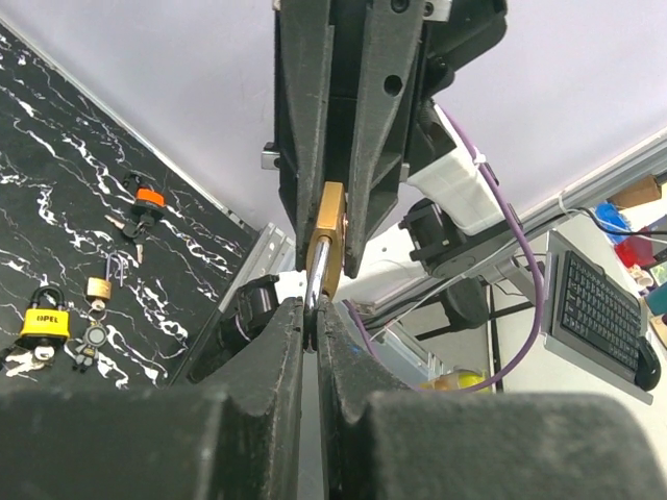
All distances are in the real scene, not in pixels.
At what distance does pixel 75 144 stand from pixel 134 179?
0.10m

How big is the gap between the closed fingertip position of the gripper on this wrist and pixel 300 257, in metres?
0.03

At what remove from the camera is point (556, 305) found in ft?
2.27

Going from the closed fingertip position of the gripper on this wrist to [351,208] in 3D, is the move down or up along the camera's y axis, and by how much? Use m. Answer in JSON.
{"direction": "up", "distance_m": 0.035}

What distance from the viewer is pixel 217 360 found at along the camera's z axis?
0.66m

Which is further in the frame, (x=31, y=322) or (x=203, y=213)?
(x=203, y=213)

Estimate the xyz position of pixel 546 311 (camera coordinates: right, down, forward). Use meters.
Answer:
(0.325, 0.095, 0.696)

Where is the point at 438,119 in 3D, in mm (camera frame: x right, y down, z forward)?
(77, -97, 338)

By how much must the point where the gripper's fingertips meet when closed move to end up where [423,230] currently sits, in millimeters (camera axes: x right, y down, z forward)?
(119, -43, 414)

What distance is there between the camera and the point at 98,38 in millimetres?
744

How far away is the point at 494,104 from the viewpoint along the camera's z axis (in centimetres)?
69.3

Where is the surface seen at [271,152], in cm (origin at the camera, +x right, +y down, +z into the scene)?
(-3.4, -5.3, 24.4)

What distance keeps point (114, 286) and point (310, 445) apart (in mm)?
383

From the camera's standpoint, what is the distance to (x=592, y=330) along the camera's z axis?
757mm

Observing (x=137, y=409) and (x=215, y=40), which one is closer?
(x=137, y=409)

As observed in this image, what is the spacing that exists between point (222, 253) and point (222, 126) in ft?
0.74

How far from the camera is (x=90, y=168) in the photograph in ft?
2.24

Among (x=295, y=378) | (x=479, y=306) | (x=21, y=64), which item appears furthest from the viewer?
(x=479, y=306)

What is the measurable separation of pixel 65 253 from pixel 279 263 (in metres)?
0.39

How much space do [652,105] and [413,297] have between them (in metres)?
0.50

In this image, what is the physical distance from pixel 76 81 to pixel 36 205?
287 millimetres

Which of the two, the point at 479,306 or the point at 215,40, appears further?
the point at 479,306

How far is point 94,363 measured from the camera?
21.18 inches

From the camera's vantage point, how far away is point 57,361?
1.673ft

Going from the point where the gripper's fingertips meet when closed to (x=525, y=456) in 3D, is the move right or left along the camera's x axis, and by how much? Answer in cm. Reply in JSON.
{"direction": "right", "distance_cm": 2.1}

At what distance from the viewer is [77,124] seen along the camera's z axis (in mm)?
710

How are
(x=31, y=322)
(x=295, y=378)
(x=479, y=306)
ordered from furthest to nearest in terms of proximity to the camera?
(x=479, y=306)
(x=31, y=322)
(x=295, y=378)
